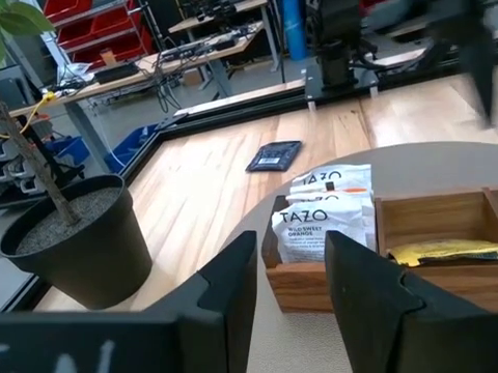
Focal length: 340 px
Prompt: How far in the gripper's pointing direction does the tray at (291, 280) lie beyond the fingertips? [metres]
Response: Approx. 0.109 m

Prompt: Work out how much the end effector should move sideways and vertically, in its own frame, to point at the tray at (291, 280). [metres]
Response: 0.010 m right, then 0.089 m down

